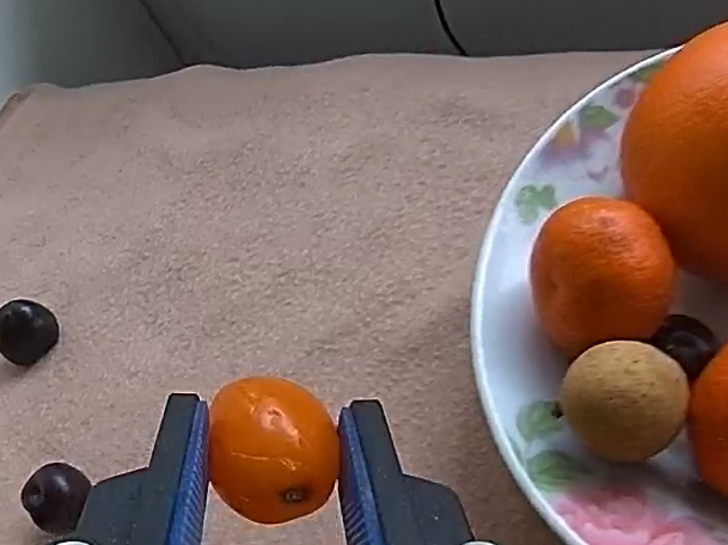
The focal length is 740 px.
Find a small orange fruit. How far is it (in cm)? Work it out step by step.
Position in the image: (269, 430)
Opposite edges: (274, 378), (274, 524)
Size in the image = 524 - 378 = 146 px
Actual size: about 2.5 cm
Distance = focal length * actual size / size in the image = 740 * 2.5 / 146 = 12.7 cm
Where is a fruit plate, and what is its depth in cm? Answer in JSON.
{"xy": [641, 516], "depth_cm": 13.2}
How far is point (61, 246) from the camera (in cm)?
34.6
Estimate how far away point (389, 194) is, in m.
0.27
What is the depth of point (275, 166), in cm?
30.6
